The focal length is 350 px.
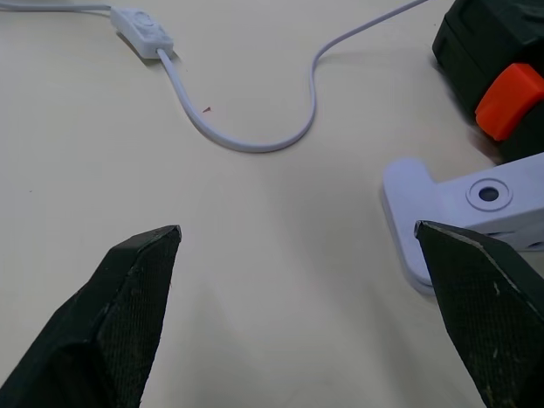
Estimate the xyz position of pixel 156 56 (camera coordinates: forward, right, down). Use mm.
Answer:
(248, -84, -108)

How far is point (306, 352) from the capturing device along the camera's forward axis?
0.143 meters

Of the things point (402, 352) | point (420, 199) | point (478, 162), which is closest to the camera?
point (402, 352)

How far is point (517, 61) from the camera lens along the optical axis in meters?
0.216

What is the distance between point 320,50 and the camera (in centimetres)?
28.8

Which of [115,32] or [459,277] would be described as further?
[115,32]

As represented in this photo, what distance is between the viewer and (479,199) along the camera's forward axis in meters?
0.177

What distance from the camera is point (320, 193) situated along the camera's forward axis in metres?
0.201

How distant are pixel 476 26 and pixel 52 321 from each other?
293 mm

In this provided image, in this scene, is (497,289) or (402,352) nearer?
(497,289)

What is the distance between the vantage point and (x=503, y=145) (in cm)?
22.8

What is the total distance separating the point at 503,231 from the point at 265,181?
5.01 inches

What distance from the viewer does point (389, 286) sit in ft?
0.560

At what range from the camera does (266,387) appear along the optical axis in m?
0.129

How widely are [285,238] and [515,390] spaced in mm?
122

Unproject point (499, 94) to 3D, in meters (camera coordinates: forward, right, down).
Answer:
(0.219, 0.145, -0.069)

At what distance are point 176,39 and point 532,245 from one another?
0.281 metres

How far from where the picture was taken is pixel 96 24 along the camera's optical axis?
26.8 cm

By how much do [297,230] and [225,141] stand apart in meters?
0.072

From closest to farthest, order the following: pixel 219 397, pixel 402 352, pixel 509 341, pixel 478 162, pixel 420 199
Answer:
pixel 509 341, pixel 219 397, pixel 402 352, pixel 420 199, pixel 478 162

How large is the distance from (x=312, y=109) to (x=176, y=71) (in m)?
0.103

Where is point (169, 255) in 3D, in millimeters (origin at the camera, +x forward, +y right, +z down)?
(92, -28, 14)

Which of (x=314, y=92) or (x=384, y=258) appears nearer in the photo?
(x=384, y=258)
